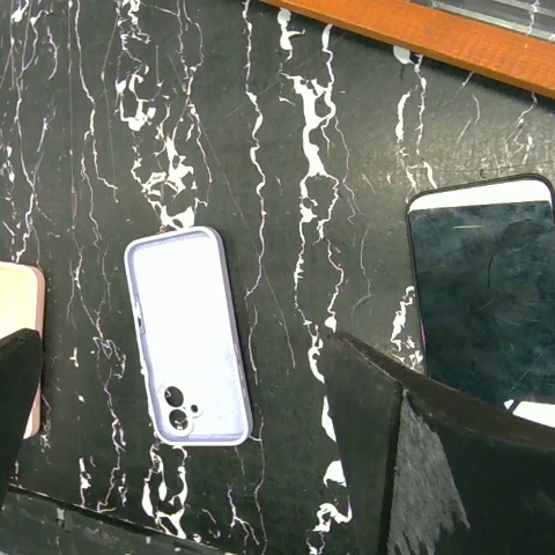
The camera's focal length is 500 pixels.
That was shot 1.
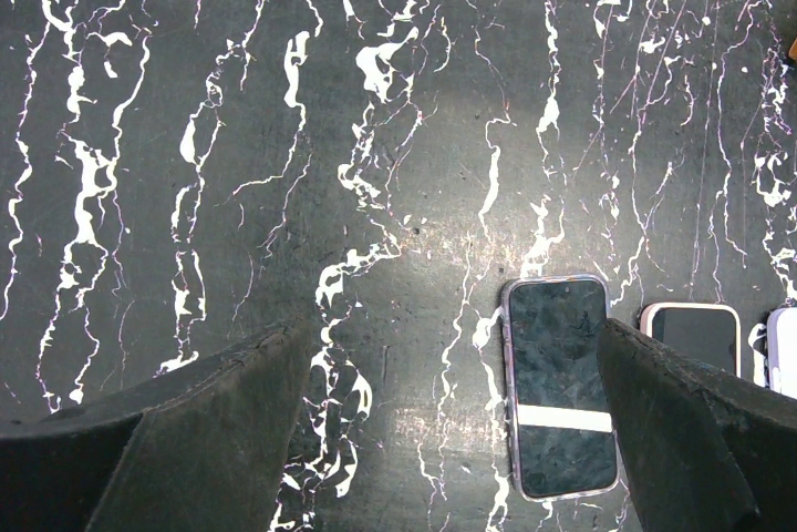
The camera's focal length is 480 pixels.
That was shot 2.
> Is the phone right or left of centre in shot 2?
right
